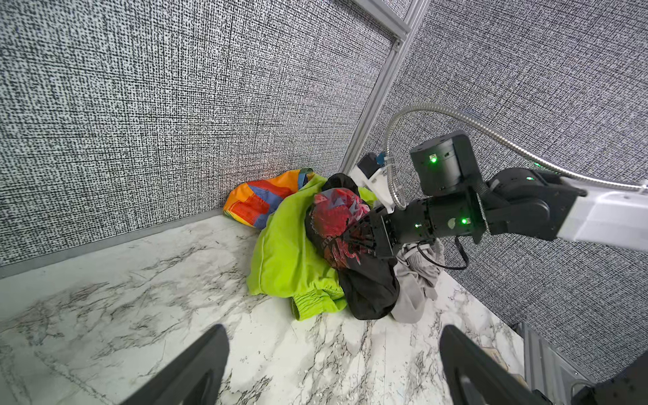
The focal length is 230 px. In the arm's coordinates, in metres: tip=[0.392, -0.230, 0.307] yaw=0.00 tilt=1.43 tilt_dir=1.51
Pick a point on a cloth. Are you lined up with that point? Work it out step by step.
Cloth: at (336, 217)
Spot straight below the gripper: below the image
Gap right in the image ≈ 0.072 m
Gap up in the image ≈ 0.274 m
Image right, in the arm's axes = (cos(yaw), sin(yaw)) = (cos(0.00), sin(0.00)) = (1.000, 0.000)
Image up, in the arm's axes = (-sin(yaw), cos(yaw)) = (0.000, 1.000)
Move = gap right * image right + gap up * image up = 0.072 * (1.000, 0.000) + 0.274 * (0.000, 1.000) = (0.072, 0.274) m
Goal = tip + move = (0.392, -0.230) + (0.072, 0.274) = (0.464, 0.044) m
Length of the move = sqrt(0.072^2 + 0.274^2) = 0.283 m
Lined up (within 0.02 m)? 0.283 >= 0.02, so no
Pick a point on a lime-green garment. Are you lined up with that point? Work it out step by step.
Lime-green garment: at (284, 252)
Spot straight below the gripper: below the image
Gap right in the image ≈ 0.000 m
Gap up in the image ≈ 0.241 m
Image right, in the arm's axes = (cos(yaw), sin(yaw)) = (cos(0.00), sin(0.00)) = (1.000, 0.000)
Image up, in the arm's axes = (-sin(yaw), cos(yaw)) = (0.000, 1.000)
Move = gap right * image right + gap up * image up = 0.000 * (1.000, 0.000) + 0.241 * (0.000, 1.000) = (0.000, 0.241) m
Goal = tip + move = (0.392, -0.230) + (0.000, 0.241) = (0.392, 0.011) m
Length of the move = sqrt(0.000^2 + 0.241^2) = 0.241 m
Lined up (within 0.02 m)? 0.241 >= 0.02, so no
